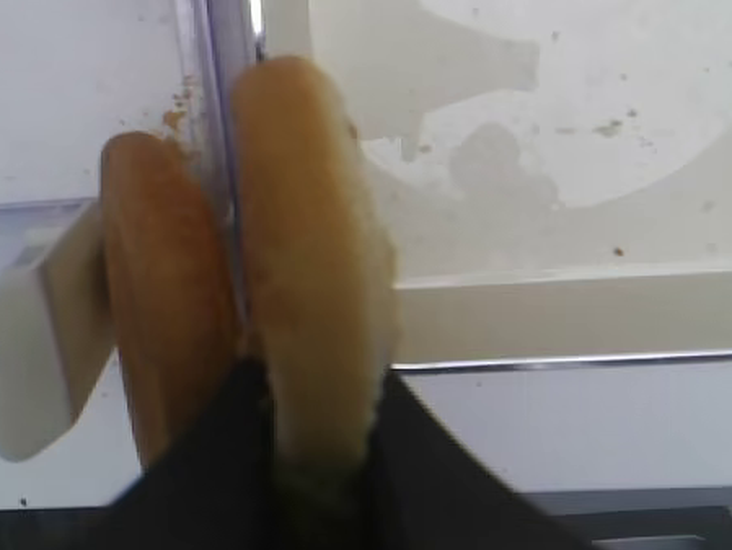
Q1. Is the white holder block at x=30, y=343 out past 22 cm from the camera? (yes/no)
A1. no

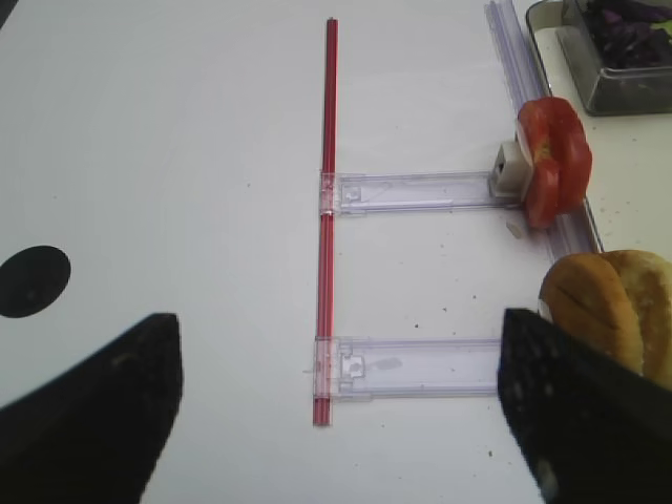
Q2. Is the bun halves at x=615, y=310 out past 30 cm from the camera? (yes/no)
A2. no

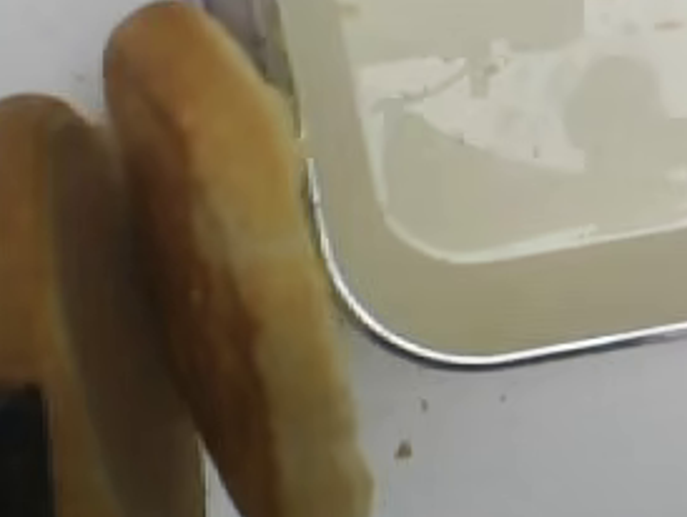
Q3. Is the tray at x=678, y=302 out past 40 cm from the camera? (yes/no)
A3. no

